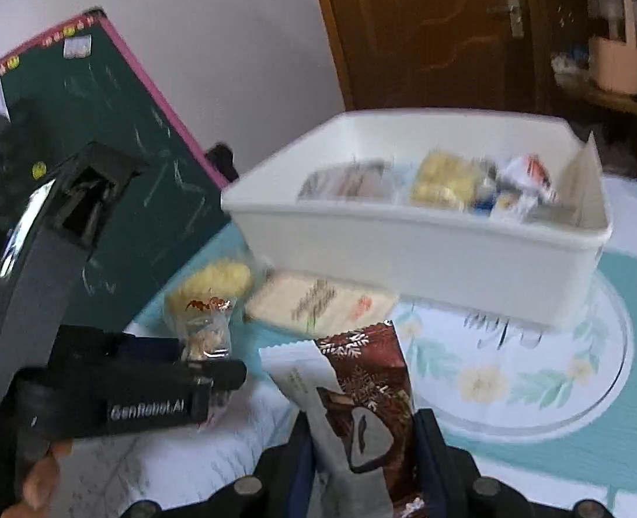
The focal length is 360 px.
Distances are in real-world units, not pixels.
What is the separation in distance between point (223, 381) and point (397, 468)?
0.324 ft

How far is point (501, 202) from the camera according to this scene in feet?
0.859

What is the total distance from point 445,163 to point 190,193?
53.1 centimetres

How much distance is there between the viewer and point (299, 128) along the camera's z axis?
136.7 cm

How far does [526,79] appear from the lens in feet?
3.565

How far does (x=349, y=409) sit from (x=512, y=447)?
4.93 inches

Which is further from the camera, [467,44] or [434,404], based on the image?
[467,44]

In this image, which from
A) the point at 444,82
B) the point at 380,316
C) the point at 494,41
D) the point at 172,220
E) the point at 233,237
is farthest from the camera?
the point at 444,82

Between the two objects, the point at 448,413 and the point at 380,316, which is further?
the point at 380,316

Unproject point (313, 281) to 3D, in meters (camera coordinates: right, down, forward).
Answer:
(-0.004, 0.019, 0.301)

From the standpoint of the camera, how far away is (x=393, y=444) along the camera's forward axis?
8.9 cm

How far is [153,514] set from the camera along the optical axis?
0.190 ft

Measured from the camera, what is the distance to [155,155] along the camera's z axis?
2.118ft

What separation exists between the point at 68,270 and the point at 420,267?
20.6 cm

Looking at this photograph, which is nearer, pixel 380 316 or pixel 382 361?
pixel 382 361

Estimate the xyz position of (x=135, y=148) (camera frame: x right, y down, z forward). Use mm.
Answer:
(-362, -231, 617)

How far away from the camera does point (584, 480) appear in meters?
0.120

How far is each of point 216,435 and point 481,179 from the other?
0.300m

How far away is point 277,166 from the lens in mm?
373

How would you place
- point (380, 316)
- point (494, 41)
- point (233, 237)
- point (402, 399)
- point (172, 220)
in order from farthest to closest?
point (494, 41), point (172, 220), point (233, 237), point (380, 316), point (402, 399)

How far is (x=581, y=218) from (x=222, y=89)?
107.0 centimetres

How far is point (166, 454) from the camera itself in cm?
21.3

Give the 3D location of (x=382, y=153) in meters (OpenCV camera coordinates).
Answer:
(0.081, -0.142, 0.456)
